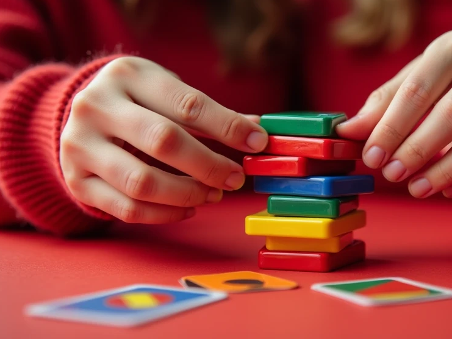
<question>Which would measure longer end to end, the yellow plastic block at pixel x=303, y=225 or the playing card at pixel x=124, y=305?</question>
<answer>The playing card.</answer>
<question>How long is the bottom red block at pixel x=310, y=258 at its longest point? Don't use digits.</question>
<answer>Five centimetres.</answer>
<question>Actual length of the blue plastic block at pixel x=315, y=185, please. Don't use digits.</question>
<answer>Six centimetres.</answer>
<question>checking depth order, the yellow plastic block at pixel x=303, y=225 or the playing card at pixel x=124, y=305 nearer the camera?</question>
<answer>The playing card.</answer>
